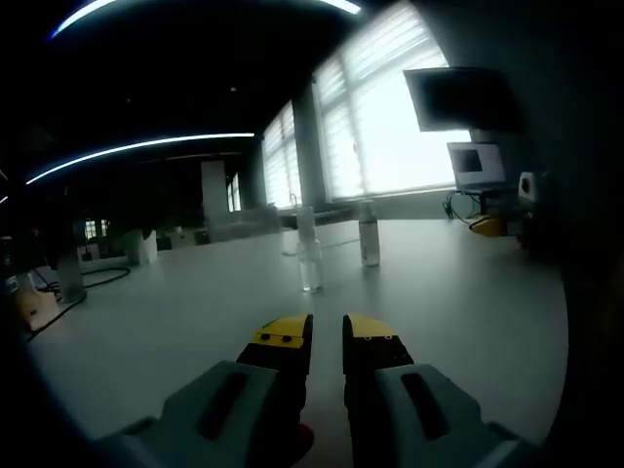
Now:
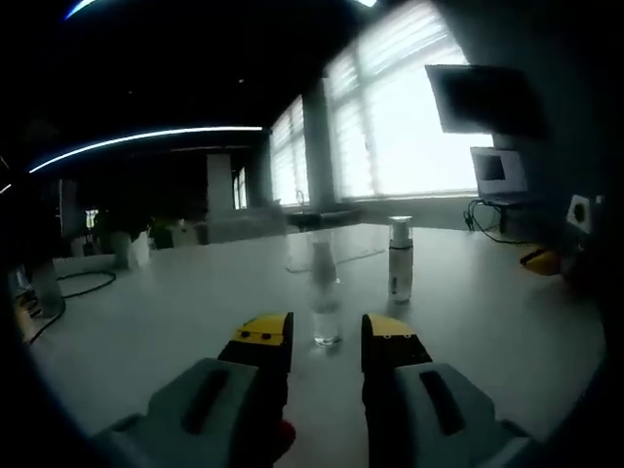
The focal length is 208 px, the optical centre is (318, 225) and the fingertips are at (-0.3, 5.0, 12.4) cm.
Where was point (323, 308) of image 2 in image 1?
[308, 261]
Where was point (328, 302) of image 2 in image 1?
[311, 255]
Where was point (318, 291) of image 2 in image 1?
[303, 246]
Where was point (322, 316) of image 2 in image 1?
[307, 267]
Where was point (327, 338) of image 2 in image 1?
[312, 287]
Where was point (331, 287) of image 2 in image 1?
[314, 243]
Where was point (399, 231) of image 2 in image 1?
[366, 209]
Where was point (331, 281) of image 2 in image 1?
[312, 239]
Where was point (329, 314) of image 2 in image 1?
[312, 264]
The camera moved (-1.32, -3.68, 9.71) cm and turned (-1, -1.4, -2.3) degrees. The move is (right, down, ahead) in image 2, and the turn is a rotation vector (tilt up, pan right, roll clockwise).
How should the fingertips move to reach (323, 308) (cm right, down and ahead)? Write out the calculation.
In image 1: (308, 261)
Lens distortion: too large to triangulate
Depth ≈ 18.5 cm
Right of the camera ≈ 0.4 cm
Down from the camera ≈ 7.8 cm
From the fingertips = (right, down, depth) - fingertips = (0.4, 7.8, 18.5) - (-0.3, 5.0, 12.4) = (0.7, 2.8, 6.1) cm
Between the fingers? no
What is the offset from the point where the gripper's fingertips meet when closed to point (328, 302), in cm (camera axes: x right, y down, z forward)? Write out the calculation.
In image 1: (311, 255)
Lens distortion: too large to triangulate
Depth ≈ 18.4 cm
Right of the camera ≈ 0.9 cm
Down from the camera ≈ 7.2 cm
From the fingertips = (right, down, depth) - fingertips = (0.9, 7.2, 18.4) - (-0.3, 5.0, 12.4) = (1.2, 2.2, 6.0) cm
Between the fingers? no
